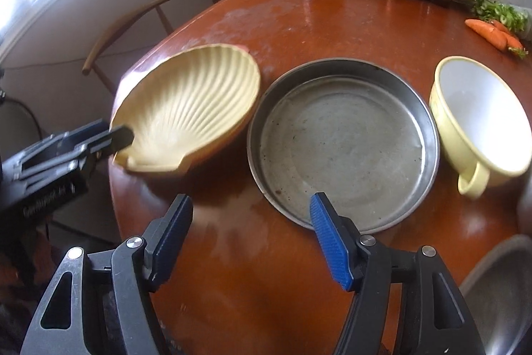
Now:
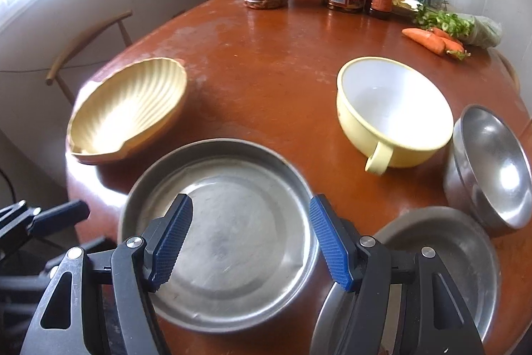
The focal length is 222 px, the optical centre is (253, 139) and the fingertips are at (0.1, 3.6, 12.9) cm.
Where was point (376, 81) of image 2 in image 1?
[464, 85]
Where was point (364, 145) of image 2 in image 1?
[461, 162]
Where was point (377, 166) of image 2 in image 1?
[475, 190]
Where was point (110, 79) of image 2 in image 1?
[156, 70]
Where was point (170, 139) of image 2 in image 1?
[240, 141]
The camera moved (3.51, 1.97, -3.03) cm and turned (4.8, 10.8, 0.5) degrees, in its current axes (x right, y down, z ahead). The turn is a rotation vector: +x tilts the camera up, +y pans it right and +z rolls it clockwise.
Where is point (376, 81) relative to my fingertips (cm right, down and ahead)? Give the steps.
In image 1: (464, 85)
Lens distortion: too large to triangulate
Depth: about 19.2 cm
Right of the camera: about 12.4 cm
Down from the camera: about -5.8 cm
From the fingertips = (right, down, depth) - fingertips = (12.4, -5.8, 19.2) - (0.1, 3.6, 12.9) = (12.3, -9.4, 6.3) cm
Is that point where the fingertips would close? no
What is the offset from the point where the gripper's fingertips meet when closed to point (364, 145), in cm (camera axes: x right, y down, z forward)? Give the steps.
In image 1: (461, 162)
Lens distortion: too large to triangulate
Depth: about 14.8 cm
Right of the camera: about 8.2 cm
Down from the camera: about 0.4 cm
From the fingertips = (right, down, depth) - fingertips = (8.2, 0.4, 14.8) - (0.1, 3.6, 12.9) = (8.1, -3.2, 1.9) cm
Is that point where the fingertips would close? no
